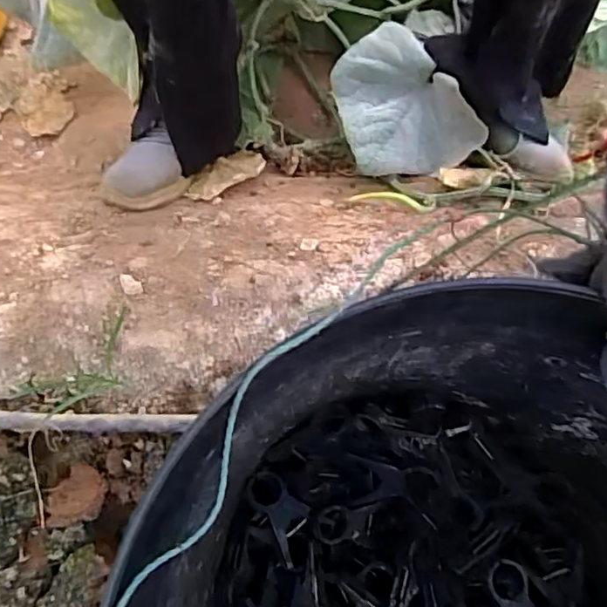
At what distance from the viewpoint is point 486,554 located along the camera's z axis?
37.9 centimetres

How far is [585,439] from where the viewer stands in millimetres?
340

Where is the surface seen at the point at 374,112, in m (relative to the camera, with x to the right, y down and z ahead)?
(0.093, -0.247, 0.742)

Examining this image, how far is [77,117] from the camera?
848 mm

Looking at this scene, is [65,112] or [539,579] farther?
[65,112]

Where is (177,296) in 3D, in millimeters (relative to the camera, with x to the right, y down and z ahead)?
(-130, -7, 580)

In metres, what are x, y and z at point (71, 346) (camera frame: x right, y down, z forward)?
(-0.234, 0.044, 0.568)

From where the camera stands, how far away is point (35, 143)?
0.83 m

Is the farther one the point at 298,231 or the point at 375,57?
the point at 375,57

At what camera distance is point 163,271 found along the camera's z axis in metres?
0.60

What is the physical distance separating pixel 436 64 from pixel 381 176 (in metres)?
0.16

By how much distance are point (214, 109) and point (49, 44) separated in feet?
1.02

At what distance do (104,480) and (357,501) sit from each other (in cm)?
28.3

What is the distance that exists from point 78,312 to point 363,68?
47.6cm

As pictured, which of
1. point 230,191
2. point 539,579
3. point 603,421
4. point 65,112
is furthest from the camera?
point 65,112

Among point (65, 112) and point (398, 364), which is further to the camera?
point (65, 112)

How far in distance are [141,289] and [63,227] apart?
6.63 inches

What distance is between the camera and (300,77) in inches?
35.68

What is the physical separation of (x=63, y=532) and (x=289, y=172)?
0.52 meters

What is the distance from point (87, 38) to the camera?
28.82 inches

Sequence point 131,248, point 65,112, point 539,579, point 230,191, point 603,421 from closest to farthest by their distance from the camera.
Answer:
point 603,421 → point 539,579 → point 131,248 → point 230,191 → point 65,112

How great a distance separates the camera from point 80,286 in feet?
1.92

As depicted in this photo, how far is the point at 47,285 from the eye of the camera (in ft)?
1.95
